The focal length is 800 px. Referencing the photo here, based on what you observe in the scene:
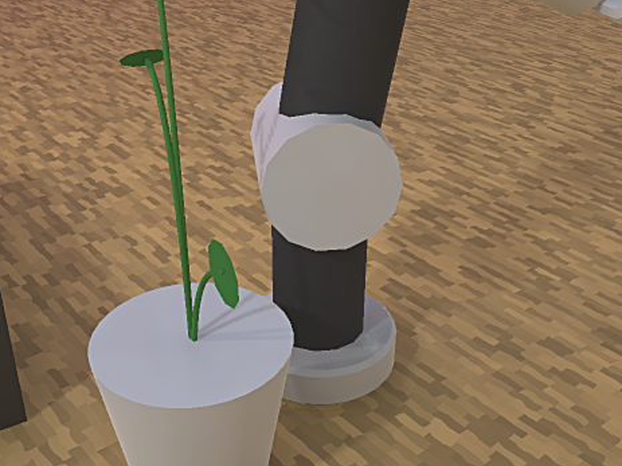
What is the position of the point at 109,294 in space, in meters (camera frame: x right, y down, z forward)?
(-0.194, 0.059, 0.773)

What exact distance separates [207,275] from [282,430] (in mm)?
188

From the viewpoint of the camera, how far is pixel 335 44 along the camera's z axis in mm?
525

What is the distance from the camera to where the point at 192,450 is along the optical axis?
48.9cm

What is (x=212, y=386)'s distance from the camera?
481mm

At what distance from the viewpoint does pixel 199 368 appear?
495 mm

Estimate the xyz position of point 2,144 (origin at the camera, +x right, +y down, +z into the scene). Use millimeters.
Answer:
(-420, -121, 1083)

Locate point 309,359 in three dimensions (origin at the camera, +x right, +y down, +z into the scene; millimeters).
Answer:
(-1, 99, 636)

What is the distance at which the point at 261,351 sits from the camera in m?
0.510

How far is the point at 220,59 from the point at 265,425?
1.009 m

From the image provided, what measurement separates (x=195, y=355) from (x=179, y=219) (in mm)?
88

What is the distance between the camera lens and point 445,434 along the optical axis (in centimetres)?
61.5

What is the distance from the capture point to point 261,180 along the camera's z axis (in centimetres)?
55.5

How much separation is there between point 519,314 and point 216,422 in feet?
1.220

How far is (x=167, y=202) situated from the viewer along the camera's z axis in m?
0.941

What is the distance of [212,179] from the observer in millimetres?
995
